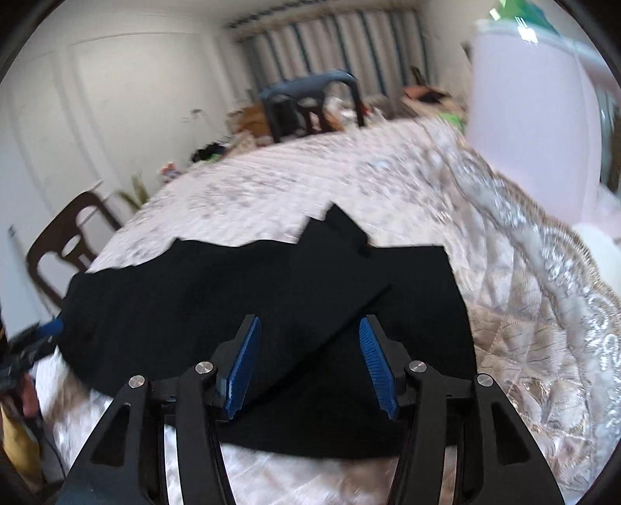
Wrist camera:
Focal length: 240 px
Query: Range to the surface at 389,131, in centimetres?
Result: approx. 40.7 centimetres
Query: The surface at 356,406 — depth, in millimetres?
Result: approx. 123 millimetres
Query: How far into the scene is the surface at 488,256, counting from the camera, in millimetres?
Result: approx. 150 millimetres
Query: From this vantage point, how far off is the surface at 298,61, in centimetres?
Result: approx. 291.1 centimetres
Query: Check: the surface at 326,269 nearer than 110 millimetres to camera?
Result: no
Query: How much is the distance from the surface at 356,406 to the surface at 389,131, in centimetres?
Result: approx. 46.5 centimetres
